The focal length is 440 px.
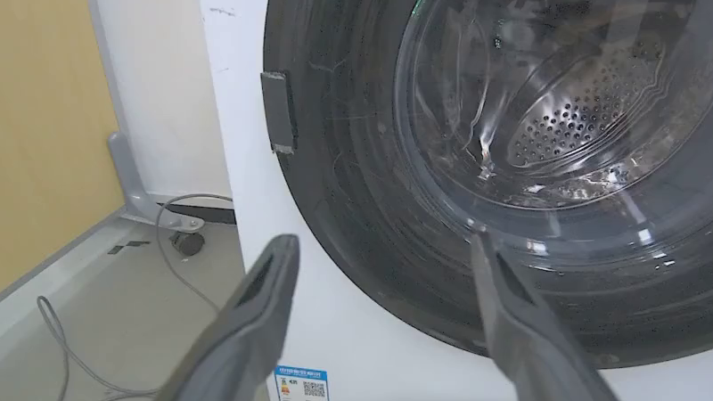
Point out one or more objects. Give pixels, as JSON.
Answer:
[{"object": "glass bowl", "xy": [602, 116]}]

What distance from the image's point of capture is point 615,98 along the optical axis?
1.182 ft

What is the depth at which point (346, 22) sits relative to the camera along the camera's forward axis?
316mm

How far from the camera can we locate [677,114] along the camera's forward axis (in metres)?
0.352

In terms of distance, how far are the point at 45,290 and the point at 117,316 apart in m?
0.176

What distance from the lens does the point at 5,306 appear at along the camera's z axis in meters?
0.820

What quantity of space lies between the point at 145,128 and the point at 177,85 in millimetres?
146

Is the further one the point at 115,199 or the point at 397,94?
the point at 115,199

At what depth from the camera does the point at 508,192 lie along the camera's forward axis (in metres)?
0.412

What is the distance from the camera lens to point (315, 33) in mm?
318

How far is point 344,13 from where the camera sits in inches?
12.30

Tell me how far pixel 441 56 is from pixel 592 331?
27.7 centimetres

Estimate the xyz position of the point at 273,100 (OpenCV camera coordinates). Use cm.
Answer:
(-6.3, -7.5, 33.8)

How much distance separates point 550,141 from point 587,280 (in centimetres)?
13.1

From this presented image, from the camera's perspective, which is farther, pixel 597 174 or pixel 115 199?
pixel 115 199

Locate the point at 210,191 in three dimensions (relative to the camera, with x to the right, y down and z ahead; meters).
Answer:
(-0.355, -0.020, 1.100)

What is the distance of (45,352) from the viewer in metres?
0.780

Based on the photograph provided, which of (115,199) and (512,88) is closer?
(512,88)
